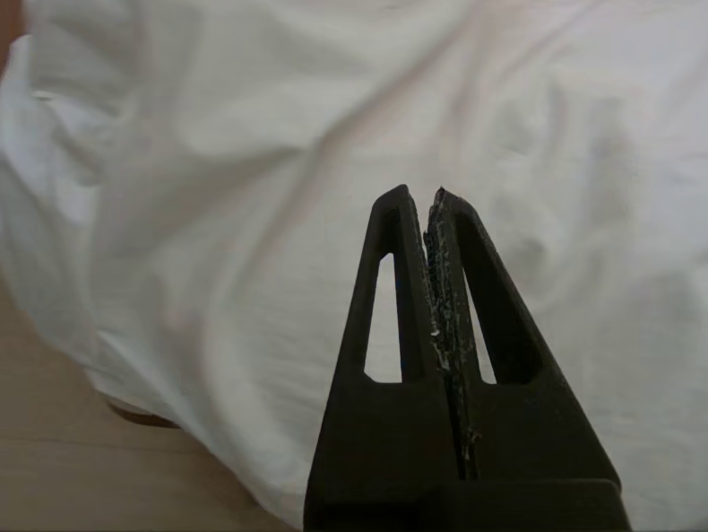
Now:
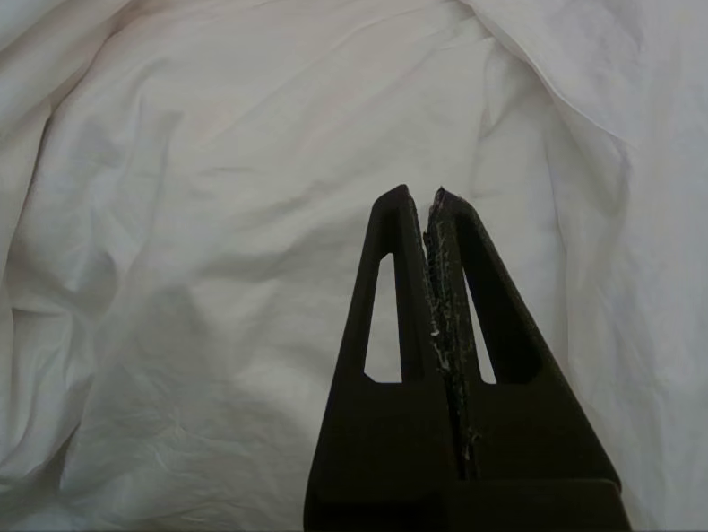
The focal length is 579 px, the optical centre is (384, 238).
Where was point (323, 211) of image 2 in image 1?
out of view
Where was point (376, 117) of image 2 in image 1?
out of view
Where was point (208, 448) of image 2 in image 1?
[653, 436]
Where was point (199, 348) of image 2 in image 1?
[677, 334]
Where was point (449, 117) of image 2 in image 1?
out of view
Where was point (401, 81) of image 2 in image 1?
out of view
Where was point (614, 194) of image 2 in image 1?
out of view
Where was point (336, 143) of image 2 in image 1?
out of view
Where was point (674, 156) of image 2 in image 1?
out of view
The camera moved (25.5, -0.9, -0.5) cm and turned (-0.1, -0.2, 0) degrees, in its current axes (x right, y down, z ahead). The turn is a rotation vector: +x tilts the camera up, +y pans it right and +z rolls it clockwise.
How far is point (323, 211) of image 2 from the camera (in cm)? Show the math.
Match in image 1: out of view, so can't triangulate
Depth ≈ 31.0 cm
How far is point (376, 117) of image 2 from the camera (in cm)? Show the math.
Match in image 1: out of view, so can't triangulate
Depth ≈ 33.3 cm
